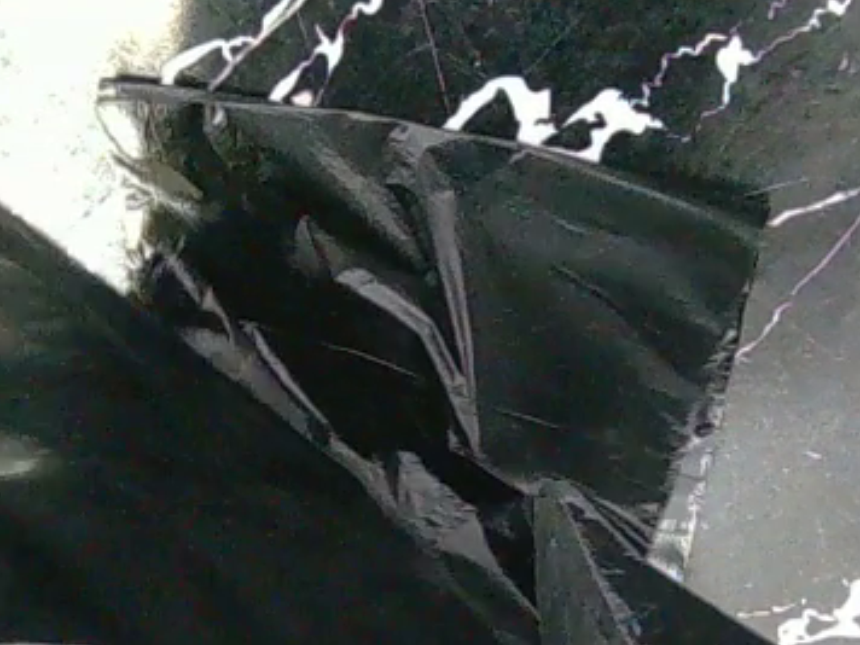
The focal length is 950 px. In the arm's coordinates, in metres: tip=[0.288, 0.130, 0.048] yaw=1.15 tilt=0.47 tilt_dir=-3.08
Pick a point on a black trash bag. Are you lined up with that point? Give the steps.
Black trash bag: at (484, 315)
Spot straight below the gripper: (486, 430)
Offset right in the image ≈ 0.000 m
Offset up in the image ≈ 0.021 m
Image right, in the arm's axes = (cos(yaw), sin(yaw)) = (cos(1.15), sin(1.15)) = (0.408, 0.913)
Image up, in the arm's axes = (-sin(yaw), cos(yaw)) = (-0.913, 0.408)
Move = offset right × image right + offset up × image up = 0.000 × (0.408, 0.913) + 0.021 × (-0.913, 0.408) = (-0.019, 0.009) m
New position = tip + move = (0.288, 0.130) + (-0.019, 0.009) = (0.269, 0.139) m
Length of the move = √((-0.019)² + 0.009²) = 0.021 m
Lined up (within 0.02 m)? 0.021 ≥ 0.02, so no
